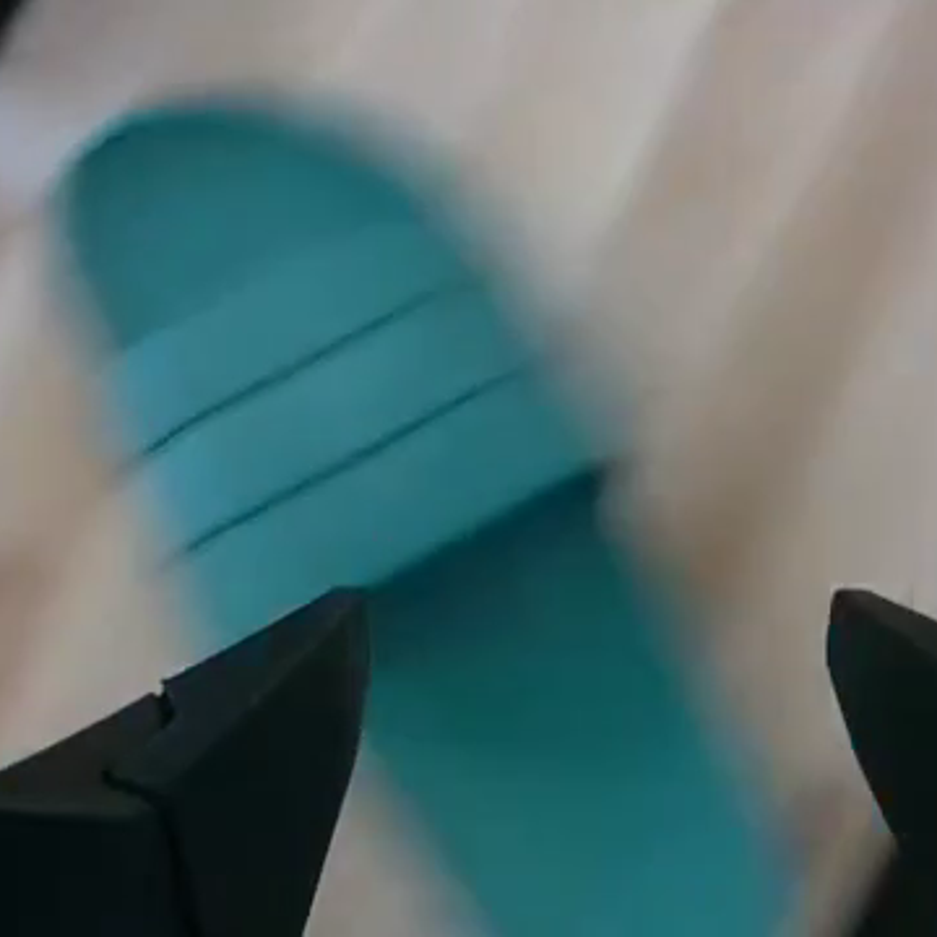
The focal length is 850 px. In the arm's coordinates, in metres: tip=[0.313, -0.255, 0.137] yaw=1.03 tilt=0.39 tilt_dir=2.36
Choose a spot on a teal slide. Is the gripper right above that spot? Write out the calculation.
Teal slide: at (365, 454)
Going straight down, the gripper lands at: (535, 572)
Offset right in the picture ≈ -0.037 m
Offset up in the picture ≈ 0.026 m
Picture right, in the arm's axes = (cos(yaw), sin(yaw)) = (cos(1.03), sin(1.03)) = (0.515, 0.857)
Picture up, in the arm's axes = (-sin(yaw), cos(yaw)) = (-0.857, 0.515)
Move = offset right × picture right + offset up × picture up = -0.037 × (0.515, 0.857) + 0.026 × (-0.857, 0.515) = (-0.041, -0.018) m
Target = tip + move = (0.313, -0.255) + (-0.041, -0.018) = (0.272, -0.273) m
Length of the move = √((-0.041)² + (-0.018)²) = 0.045 m
Lined up (within 0.02 m)? 0.045 ≥ 0.02, so no
